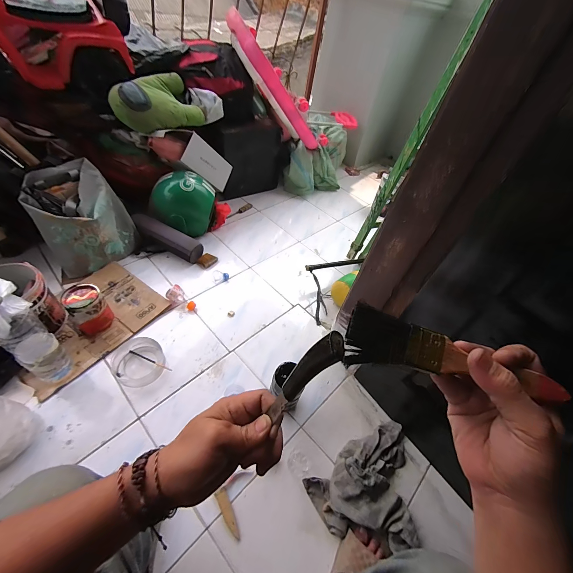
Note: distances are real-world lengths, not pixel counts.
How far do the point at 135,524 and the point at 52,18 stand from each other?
162.4 cm

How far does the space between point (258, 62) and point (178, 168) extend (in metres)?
0.571

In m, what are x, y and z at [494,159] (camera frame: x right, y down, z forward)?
(0.308, -0.188, 0.415)

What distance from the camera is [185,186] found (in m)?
1.126

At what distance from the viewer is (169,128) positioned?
1.122 metres

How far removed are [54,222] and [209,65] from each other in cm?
90.0

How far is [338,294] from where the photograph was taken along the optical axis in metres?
1.040

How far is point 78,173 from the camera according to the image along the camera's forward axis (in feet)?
3.336

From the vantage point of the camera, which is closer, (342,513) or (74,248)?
(342,513)

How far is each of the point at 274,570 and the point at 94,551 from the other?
549mm

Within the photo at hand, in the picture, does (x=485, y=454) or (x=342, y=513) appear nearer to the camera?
(x=485, y=454)

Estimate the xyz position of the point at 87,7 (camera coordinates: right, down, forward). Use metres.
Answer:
(-0.738, -1.034, 1.040)

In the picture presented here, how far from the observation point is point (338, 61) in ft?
5.357

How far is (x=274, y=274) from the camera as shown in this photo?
1.180 metres

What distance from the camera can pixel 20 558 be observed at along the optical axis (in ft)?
0.656

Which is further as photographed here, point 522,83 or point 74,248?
point 74,248

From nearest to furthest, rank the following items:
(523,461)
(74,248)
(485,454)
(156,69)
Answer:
(523,461)
(485,454)
(74,248)
(156,69)

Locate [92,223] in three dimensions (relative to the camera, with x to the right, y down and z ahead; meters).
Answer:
(-0.671, -0.218, 0.968)

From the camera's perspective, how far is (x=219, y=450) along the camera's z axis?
0.772 feet

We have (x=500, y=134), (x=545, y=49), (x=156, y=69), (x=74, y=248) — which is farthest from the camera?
(x=156, y=69)

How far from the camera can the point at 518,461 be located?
0.190 m

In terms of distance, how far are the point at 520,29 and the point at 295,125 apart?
3.831 feet

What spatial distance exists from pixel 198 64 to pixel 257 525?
1.604 metres
